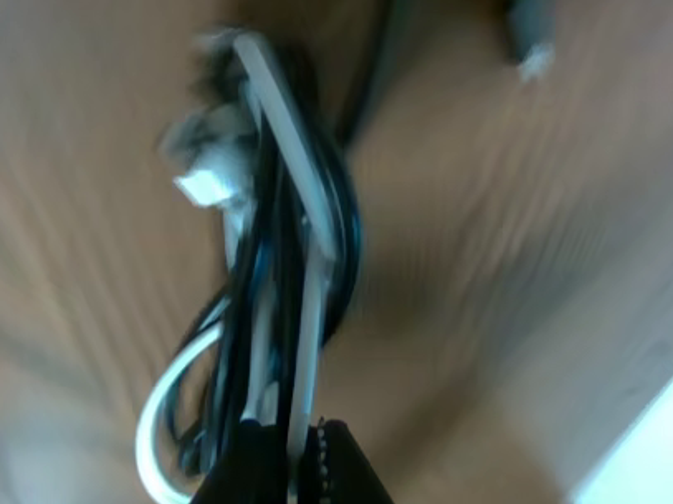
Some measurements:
- pixel (576, 63) z-depth: 22 cm
- camera-to-pixel (265, 12) distance: 15 cm
- extra camera distance pixel (407, 481) compared to pixel (596, 126): 26 cm
- further back: pixel (48, 309) or pixel (22, 15): Pixel (48, 309)
- pixel (518, 399) depth estimate: 48 cm
